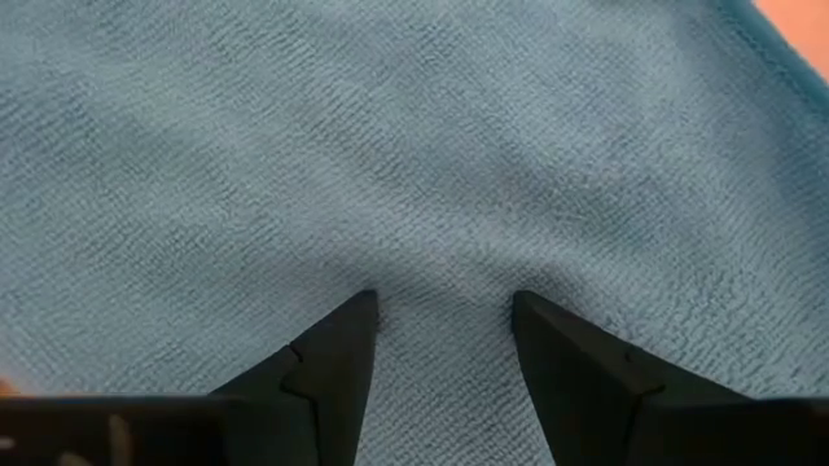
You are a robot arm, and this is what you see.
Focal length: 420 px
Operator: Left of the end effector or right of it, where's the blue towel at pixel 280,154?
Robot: Looks like left.
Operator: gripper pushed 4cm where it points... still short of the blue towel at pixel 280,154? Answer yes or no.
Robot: No.
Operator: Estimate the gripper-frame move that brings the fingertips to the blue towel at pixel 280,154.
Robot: You'd move 4.6cm to the left, 3.6cm up and 1.7cm forward.
